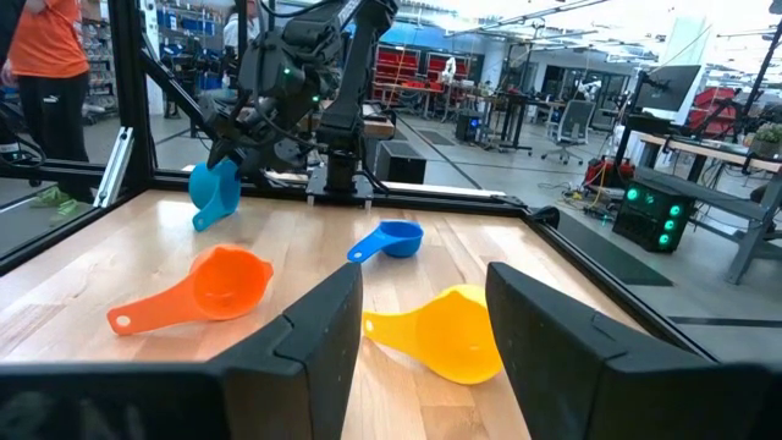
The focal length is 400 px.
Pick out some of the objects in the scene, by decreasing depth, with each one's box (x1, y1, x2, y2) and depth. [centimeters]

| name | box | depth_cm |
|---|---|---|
| black computer tower | [456, 111, 480, 142] | 547.0 |
| gray office chair | [541, 100, 595, 165] | 530.2 |
| black computer tower | [613, 180, 694, 253] | 338.9 |
| black monitor | [635, 65, 700, 111] | 324.9 |
| blue measuring cup | [347, 220, 424, 263] | 54.7 |
| orange measuring cup | [108, 244, 274, 335] | 39.2 |
| yellow measuring cup | [362, 285, 502, 385] | 34.6 |

